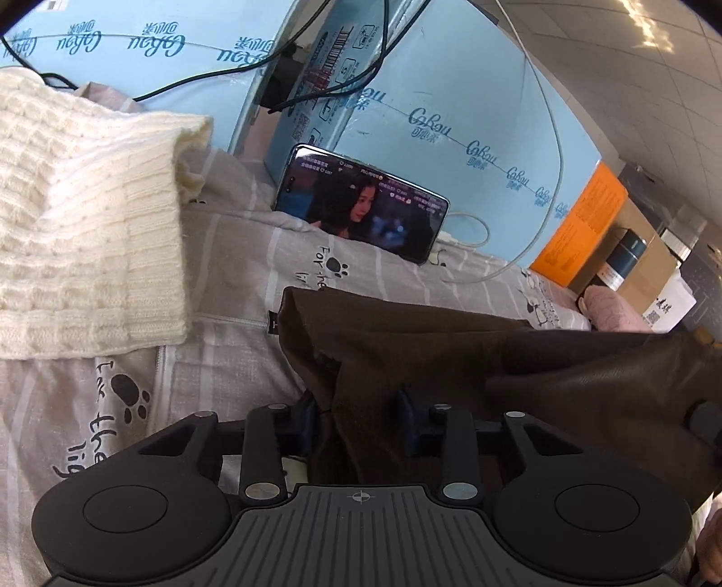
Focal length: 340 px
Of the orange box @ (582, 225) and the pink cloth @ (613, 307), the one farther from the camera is the orange box.
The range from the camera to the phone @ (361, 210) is 29.4 cm.
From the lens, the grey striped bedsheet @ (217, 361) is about 14.5 cm away.
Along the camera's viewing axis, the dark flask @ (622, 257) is 58.3 cm out.
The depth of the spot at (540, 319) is 36.9 cm.
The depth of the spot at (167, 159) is 12.5 cm.
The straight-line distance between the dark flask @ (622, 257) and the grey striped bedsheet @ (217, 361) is 79.6 cm.
